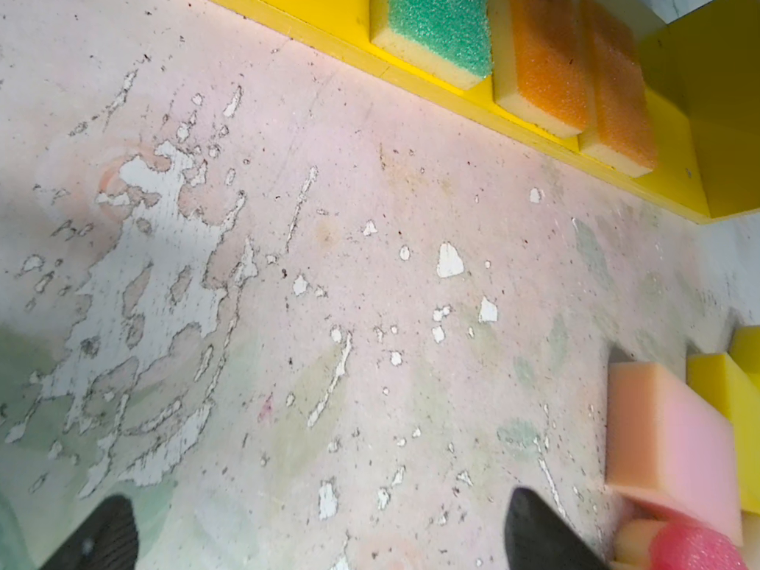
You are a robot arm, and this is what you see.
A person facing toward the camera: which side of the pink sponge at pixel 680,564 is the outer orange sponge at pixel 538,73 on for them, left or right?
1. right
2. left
1
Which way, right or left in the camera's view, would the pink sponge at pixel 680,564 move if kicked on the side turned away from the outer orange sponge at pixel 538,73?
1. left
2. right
1
